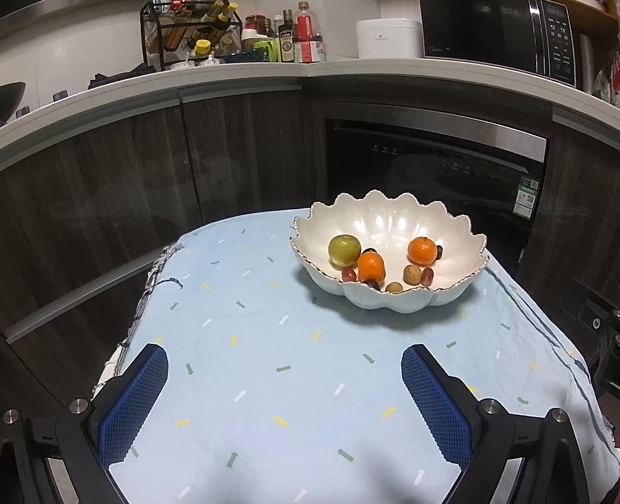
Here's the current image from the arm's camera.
1. please estimate depth for pixel (323,67)
[centimeters] Leave out the unit.
63.8
2. Checking: how far is pixel (358,228) from my camera right now (centimeters)? Leave out the unit.
49.0
3. Estimate the distance between the camera and pixel (292,372). [centimeters] Leave out the unit.
27.0
4. What distance separates pixel (337,446) from the camera (centimeters)? Leave out the unit.
19.8
5. From pixel (292,372), how far is pixel (337,446) (centimeters)? Leave out the unit.
9.3
6. Please report the distance between the lens and pixel (127,115). [centimeters] Leave out the unit.
42.5
7. please estimate depth for pixel (357,99)
[centimeters] Leave out the unit.
65.3
